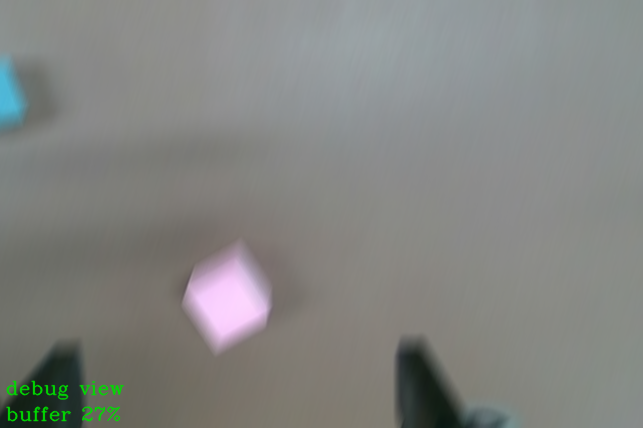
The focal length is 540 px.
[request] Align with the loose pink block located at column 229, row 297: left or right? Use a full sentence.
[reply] To line up with the loose pink block located at column 229, row 297, the gripper must shift left.
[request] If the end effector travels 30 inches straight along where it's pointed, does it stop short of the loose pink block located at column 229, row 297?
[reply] No
